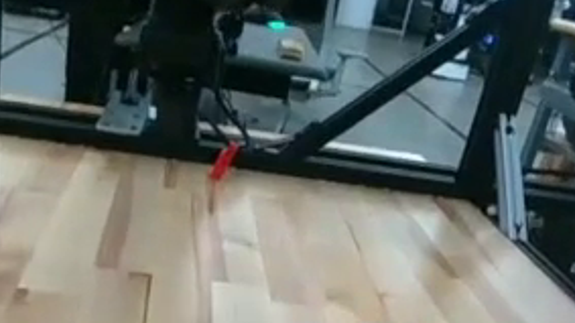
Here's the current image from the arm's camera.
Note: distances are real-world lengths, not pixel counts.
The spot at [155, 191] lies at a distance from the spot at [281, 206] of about 127 mm.
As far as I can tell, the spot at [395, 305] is 504 mm from the camera.
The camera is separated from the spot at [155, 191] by 633 mm.
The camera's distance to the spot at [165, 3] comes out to 668 mm.
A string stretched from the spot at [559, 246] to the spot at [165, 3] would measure 556 mm.
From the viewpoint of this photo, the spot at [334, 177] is 785 mm away.
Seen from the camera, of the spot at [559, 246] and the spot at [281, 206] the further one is the spot at [559, 246].
